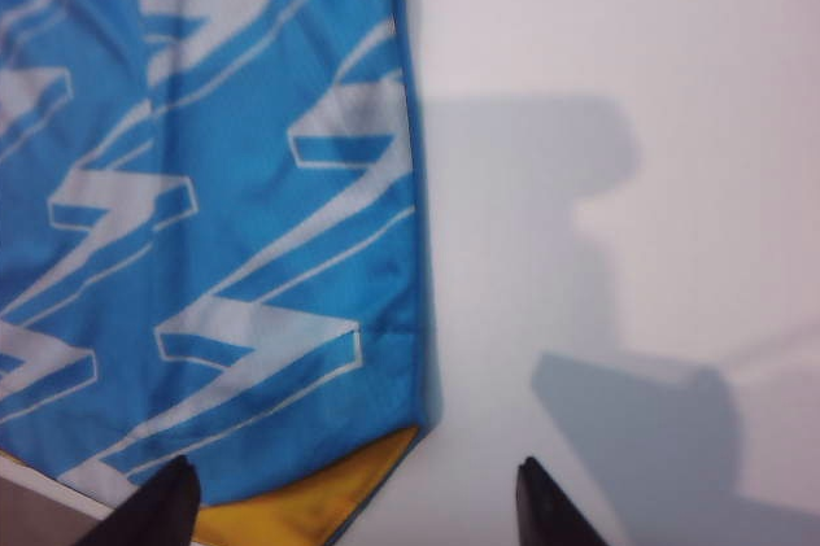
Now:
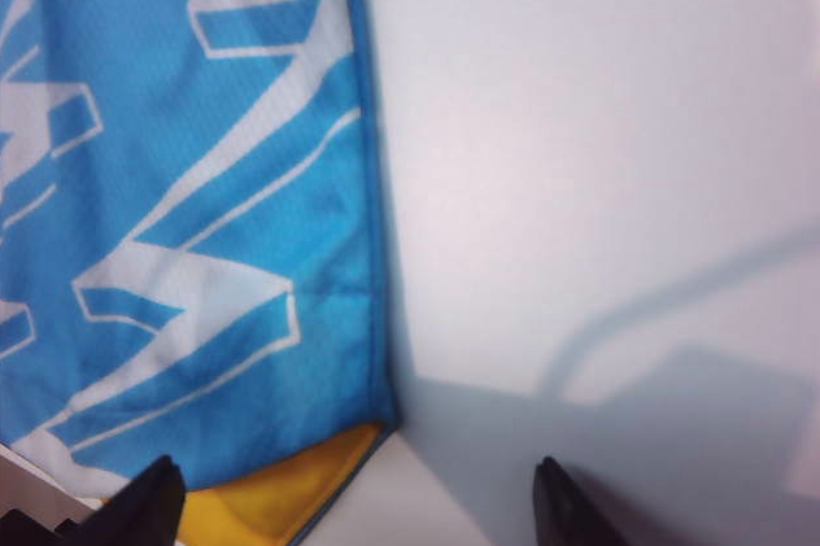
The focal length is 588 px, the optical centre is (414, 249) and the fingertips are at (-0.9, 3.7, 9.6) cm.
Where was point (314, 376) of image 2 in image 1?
[373, 390]
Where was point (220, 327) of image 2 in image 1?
[289, 361]
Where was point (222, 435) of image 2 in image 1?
[283, 446]
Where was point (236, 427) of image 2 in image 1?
[298, 438]
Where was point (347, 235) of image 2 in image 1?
[401, 290]
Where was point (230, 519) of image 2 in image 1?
[275, 521]
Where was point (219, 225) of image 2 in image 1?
[292, 284]
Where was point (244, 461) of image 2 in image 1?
[307, 462]
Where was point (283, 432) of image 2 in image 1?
[343, 435]
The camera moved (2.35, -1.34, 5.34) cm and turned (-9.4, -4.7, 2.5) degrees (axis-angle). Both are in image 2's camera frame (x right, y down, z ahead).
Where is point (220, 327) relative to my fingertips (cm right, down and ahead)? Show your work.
In image 1: (289, 361)
Lens distortion: small
Without the rotation = (289, 361) rotated by (9.4, 4.7, -2.5) degrees = (343, 266)
Shift in x = 343 - 220 = 123 px
Pixels from centre = 343 - 414 = -71 px
Depth = (focal length * move right - pixels from centre * move ahead) / shift = (588 * 2.35 - (-71) * 5.34) / 123 = (1381.8 - (-379.14)) / 123 = 1760.94 / 123 = 14.3 cm
Right of the camera = (x - centre x) * depth / focal length = (220 - 414) * 14.3 / 588 = -4.7 cm
Down from the camera = (y - centre y) * depth / focal length = (327 - 249) * 14.3 / 588 = 1.9 cm
From the fingertips = (right, down, depth) - fingertips = (-4.7, 1.9, 14.3) - (-0.9, 3.7, 9.6) = (-3.8, -1.8, 4.7) cm
Between the fingers? no
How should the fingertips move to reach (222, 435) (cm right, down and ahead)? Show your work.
In image 1: (283, 446)
Lens distortion: small
Without the rotation = (283, 446) rotated by (9.4, 4.7, -2.5) degrees = (343, 346)
Shift in x = 343 - 222 = 121 px
Pixels from centre = 343 - 414 = -71 px
Depth = (focal length * move right - pixels from centre * move ahead) / shift = (588 * 2.35 - (-71) * 5.34) / 121 = (1381.8 - (-379.14)) / 121 = 1760.94 / 121 = 14.6 cm
Right of the camera = (x - centre x) * depth / focal length = (222 - 414) * 14.6 / 588 = -4.8 cm
Down from the camera = (y - centre y) * depth / focal length = (435 - 249) * 14.6 / 588 = 4.6 cm
From the fingertips = (right, down, depth) - fingertips = (-4.8, 4.6, 14.6) - (-0.9, 3.7, 9.6) = (-3.9, 0.9, 5.0) cm
Between the fingers? no
